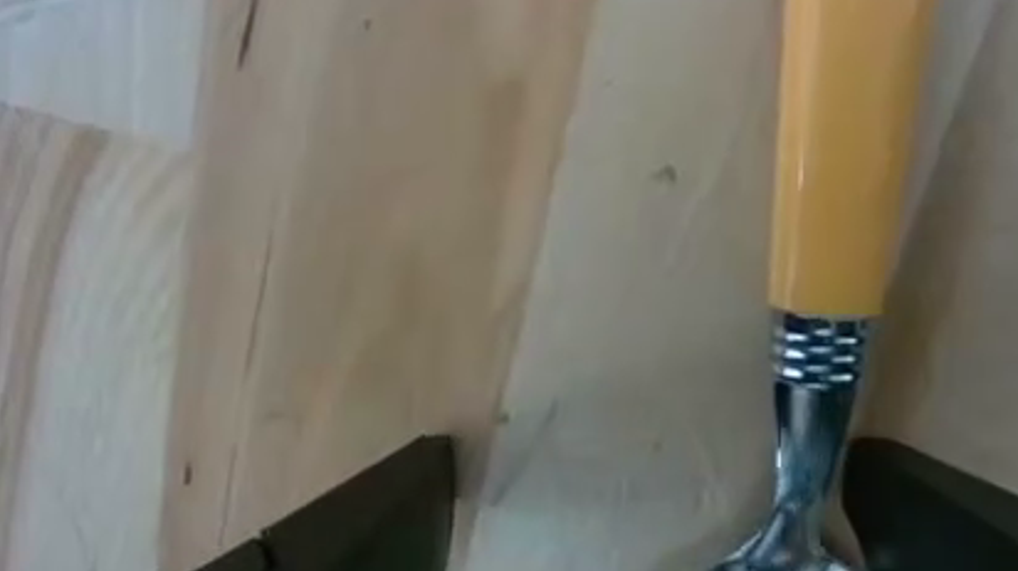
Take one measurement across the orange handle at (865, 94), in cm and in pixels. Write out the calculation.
Physical size ≈ 1.3 cm
Edges: (783, 90), (916, 97)
Apparent size = √((916 - 783)² + (97 - 90)²) = 133 px
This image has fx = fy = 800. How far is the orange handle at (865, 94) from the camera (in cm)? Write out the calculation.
Distance = focal length × physical size / apparent size = 800 × 1.3 / 133 = 7.8 cm
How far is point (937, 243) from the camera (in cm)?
9.2
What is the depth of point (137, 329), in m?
0.097
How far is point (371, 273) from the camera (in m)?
0.094
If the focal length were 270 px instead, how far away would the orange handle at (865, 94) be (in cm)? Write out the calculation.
Distance = focal length × physical size / apparent size = 270 × 1.3 / 133 = 2.6 cm
